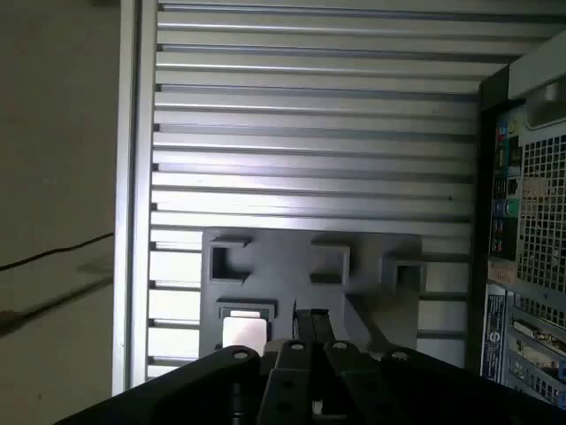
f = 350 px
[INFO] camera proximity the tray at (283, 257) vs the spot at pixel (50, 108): the tray at (283, 257)
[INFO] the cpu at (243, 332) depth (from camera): 33.4 cm
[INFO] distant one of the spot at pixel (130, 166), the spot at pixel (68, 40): the spot at pixel (68, 40)
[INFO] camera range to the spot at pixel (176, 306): 35.8 cm
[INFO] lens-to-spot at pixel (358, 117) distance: 34.7 cm
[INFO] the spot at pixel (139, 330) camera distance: 35.9 cm
